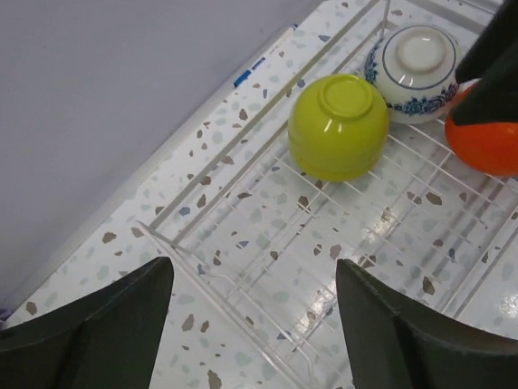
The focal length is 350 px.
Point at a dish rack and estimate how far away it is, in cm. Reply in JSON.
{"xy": [260, 245], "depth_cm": 43.5}
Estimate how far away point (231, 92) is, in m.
0.526
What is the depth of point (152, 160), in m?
0.502
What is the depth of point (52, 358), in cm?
6.7
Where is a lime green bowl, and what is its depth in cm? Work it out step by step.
Pixel: (338, 119)
Edge pixels: (338, 74), (338, 180)
Size in pixels = 180 - 74 = 106 px
Actual size ≈ 11.1 cm
Distance = focal length · actual size / size in pixels = 350 · 11.1 / 106 = 36.7 cm
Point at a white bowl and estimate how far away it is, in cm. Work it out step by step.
Pixel: (410, 64)
Edge pixels: (392, 31), (444, 112)
Size in pixels = √((444 - 392)² + (112 - 31)²) = 96 px
Actual size ≈ 10.7 cm
Distance = focal length · actual size / size in pixels = 350 · 10.7 / 96 = 39.0 cm
